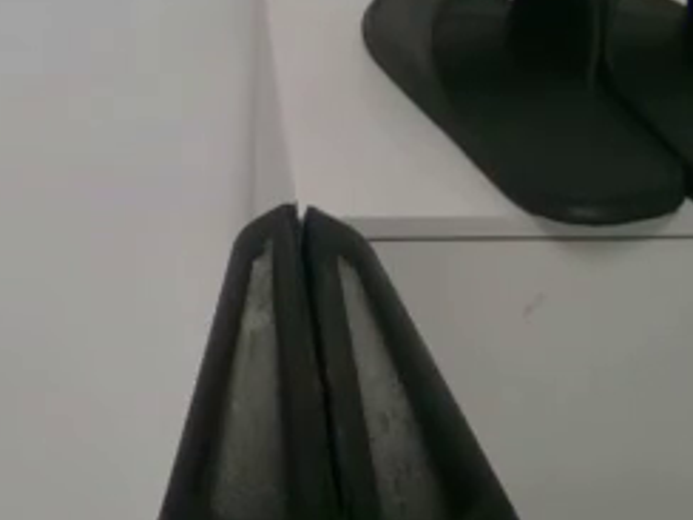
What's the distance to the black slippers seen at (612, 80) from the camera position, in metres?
0.363 metres, roughly.

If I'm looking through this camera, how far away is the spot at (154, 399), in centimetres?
It's 64.6 centimetres away.

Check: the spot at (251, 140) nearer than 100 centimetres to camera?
yes

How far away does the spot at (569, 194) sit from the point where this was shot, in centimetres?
The spot at (569, 194) sits about 29.6 centimetres away.

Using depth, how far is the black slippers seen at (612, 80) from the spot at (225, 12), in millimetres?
Looks like 224 millimetres.

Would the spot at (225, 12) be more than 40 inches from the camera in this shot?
no

